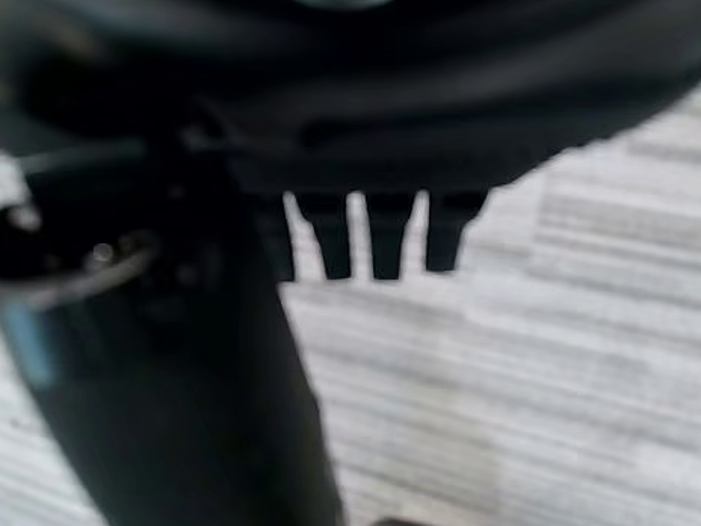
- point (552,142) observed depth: 70 millimetres
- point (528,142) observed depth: 71 millimetres
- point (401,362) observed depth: 592 millimetres
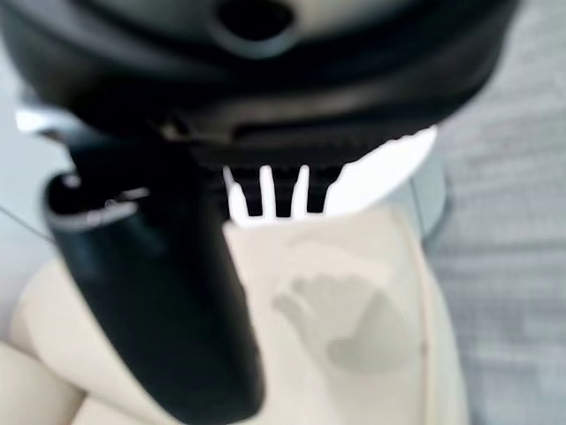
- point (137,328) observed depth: 73 millimetres
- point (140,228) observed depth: 62 millimetres
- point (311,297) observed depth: 263 millimetres
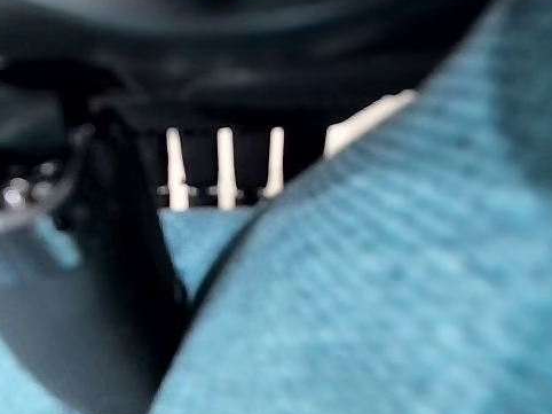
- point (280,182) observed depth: 144 millimetres
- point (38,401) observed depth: 69 millimetres
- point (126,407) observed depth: 89 millimetres
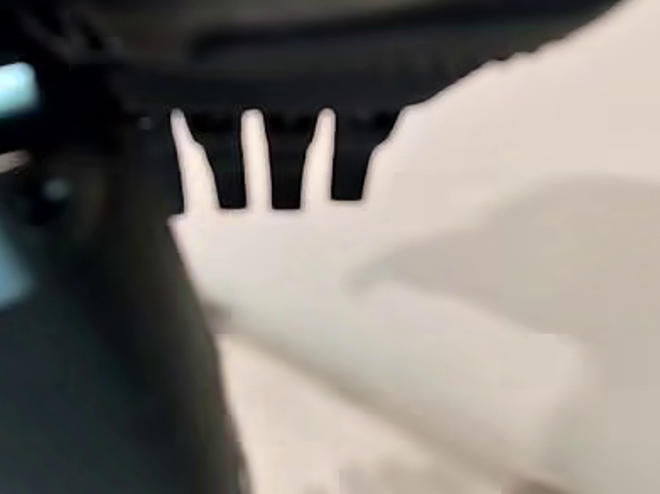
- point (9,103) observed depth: 56 millimetres
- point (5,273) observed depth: 62 millimetres
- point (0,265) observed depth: 61 millimetres
